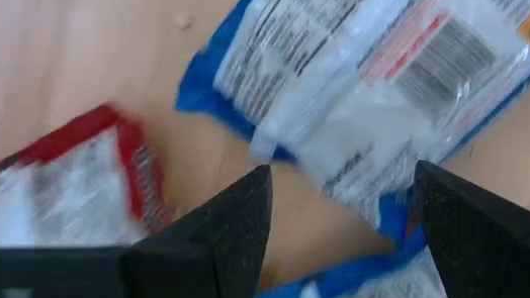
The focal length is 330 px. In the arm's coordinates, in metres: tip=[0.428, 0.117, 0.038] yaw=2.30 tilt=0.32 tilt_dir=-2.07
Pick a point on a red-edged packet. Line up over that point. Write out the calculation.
Red-edged packet: pixel (68, 175)
Spot straight below the gripper: (342, 174)
Offset right in the picture ≈ -0.116 m
Offset up in the picture ≈ -0.002 m
Picture right, in the arm's axes = (cos(yaw), sin(yaw)) = (cos(2.30), sin(2.30)) = (-0.666, 0.746)
Picture up, in the arm's axes = (-sin(yaw), cos(yaw)) = (-0.746, -0.666)
Move = offset right · picture right + offset up · picture up = -0.116 · (-0.666, 0.746) + (-0.002) · (-0.746, -0.666) = (0.079, -0.085) m
Target = tip + move = (0.428, 0.117) + (0.079, -0.085) = (0.507, 0.032) m
Length of the move = √(0.079² + (-0.085)²) = 0.116 m
Lined up before moving (within 0.02 m)? 0.116 ≥ 0.02, so no
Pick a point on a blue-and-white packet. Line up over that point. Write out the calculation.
Blue-and-white packet: pixel (391, 59)
Spot straight below the gripper: (342, 174)
Offset right in the picture ≈ 0.018 m
Offset up in the picture ≈ 0.044 m
Picture right, in the arm's axes = (cos(yaw), sin(yaw)) = (cos(2.30), sin(2.30)) = (-0.666, 0.746)
Picture up, in the arm's axes = (-sin(yaw), cos(yaw)) = (-0.746, -0.666)
Move = offset right · picture right + offset up · picture up = 0.018 · (-0.666, 0.746) + 0.044 · (-0.746, -0.666) = (-0.045, -0.016) m
Target = tip + move = (0.428, 0.117) + (-0.045, -0.016) = (0.383, 0.101) m
Length of the move = √((-0.045)² + (-0.016)²) = 0.048 m
Lined up before moving (within 0.02 m)? 0.048 ≥ 0.02, so no
